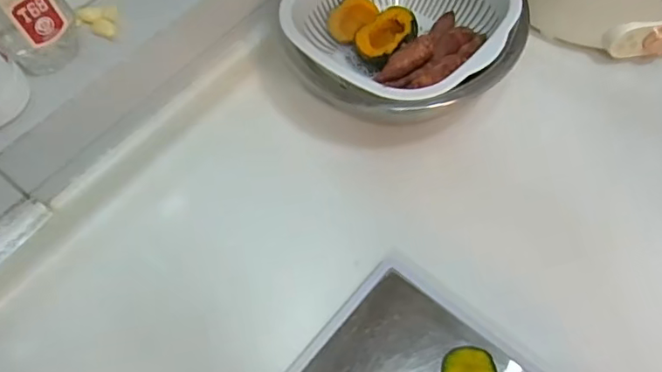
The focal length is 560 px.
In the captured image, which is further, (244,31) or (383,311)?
(244,31)

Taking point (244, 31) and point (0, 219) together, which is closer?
point (0, 219)

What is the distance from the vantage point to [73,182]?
0.620 m

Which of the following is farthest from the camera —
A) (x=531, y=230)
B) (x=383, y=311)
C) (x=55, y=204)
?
(x=531, y=230)

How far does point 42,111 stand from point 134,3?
15.0 cm

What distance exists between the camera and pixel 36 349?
603 mm

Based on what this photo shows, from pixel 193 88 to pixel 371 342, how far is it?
0.360m

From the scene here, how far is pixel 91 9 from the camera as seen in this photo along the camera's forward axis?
0.608 m

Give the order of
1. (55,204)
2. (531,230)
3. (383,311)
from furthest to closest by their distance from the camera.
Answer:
(531,230)
(55,204)
(383,311)

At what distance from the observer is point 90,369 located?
24.47 inches

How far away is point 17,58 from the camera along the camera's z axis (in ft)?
1.856

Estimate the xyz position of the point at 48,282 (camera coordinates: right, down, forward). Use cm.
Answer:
(-29.5, 10.0, 62.1)

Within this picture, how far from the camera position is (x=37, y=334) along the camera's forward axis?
1.991 ft

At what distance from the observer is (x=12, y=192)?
57.4 centimetres

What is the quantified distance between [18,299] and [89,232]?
92 millimetres

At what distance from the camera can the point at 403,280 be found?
1.861ft

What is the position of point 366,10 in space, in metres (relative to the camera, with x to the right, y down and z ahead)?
(0.046, -0.224, 0.706)

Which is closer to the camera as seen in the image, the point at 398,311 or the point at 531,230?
the point at 398,311

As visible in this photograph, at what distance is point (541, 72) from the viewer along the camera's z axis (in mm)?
729

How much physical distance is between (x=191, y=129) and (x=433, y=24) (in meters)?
0.334

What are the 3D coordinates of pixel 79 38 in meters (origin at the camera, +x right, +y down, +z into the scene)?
(-0.256, -0.151, 0.587)

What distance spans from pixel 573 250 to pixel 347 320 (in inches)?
12.05

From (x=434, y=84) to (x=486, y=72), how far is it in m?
0.061
